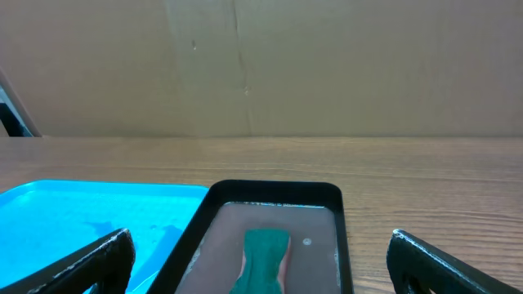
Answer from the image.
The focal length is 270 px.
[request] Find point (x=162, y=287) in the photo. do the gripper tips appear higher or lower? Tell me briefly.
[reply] The gripper tips are higher in the photo.
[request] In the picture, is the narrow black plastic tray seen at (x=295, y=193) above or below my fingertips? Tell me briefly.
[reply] In the picture, the narrow black plastic tray seen at (x=295, y=193) is above the fingertips.
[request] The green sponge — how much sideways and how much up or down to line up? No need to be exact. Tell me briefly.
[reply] Correction is 1 centimeter right and 16 centimeters down.
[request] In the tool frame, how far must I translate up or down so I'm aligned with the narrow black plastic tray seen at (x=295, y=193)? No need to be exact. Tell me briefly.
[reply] You'd move 15 centimeters down.
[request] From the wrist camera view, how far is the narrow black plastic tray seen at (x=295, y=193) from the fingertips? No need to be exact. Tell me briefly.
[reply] The narrow black plastic tray is 30 centimeters away.
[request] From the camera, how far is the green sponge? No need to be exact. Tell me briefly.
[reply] It's 31 centimeters away.
